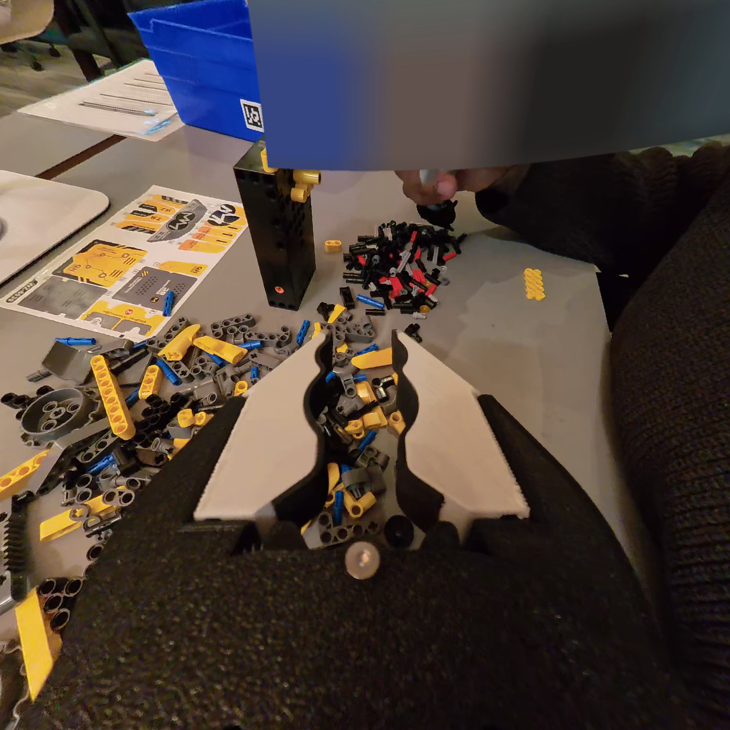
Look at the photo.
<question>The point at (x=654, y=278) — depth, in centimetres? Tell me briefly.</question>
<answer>Along the camera's viewing axis, the point at (x=654, y=278) is 22 cm out.</answer>
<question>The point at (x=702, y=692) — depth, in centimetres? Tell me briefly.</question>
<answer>Along the camera's viewing axis, the point at (x=702, y=692) is 12 cm out.</answer>
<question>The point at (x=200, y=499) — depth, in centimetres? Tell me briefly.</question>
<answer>Along the camera's viewing axis, the point at (x=200, y=499) is 7 cm out.</answer>
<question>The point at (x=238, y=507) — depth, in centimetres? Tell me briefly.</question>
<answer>Along the camera's viewing axis, the point at (x=238, y=507) is 6 cm out.</answer>
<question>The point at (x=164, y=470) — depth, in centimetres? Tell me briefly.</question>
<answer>Along the camera's viewing axis, the point at (x=164, y=470) is 7 cm out.</answer>
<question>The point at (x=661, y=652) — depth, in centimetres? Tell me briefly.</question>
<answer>Along the camera's viewing axis, the point at (x=661, y=652) is 14 cm out.</answer>
